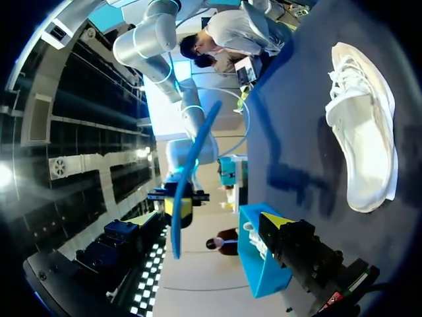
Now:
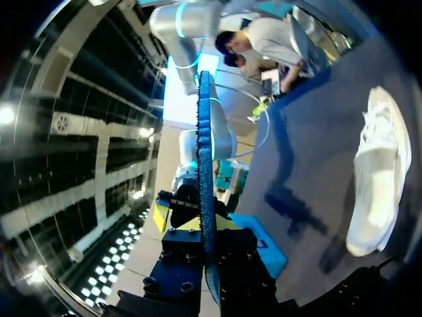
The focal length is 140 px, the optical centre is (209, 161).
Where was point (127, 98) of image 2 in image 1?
[115, 125]
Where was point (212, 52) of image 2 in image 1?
[183, 59]
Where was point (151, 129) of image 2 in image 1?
[147, 148]
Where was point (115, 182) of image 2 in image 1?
[127, 209]
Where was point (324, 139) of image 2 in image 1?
[303, 107]
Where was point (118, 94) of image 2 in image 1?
[105, 123]
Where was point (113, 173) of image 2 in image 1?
[122, 201]
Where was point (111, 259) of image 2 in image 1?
[145, 284]
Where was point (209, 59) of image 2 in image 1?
[182, 66]
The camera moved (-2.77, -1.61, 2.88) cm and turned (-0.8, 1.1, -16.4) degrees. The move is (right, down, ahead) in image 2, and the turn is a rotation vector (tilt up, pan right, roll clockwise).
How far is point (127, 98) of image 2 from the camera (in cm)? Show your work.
In image 1: (115, 125)
Lens distortion: too large to triangulate
Depth ≈ 369.2 cm
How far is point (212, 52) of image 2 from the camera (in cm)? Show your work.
In image 1: (183, 59)
Lens distortion: too large to triangulate
Depth ≈ 137.6 cm
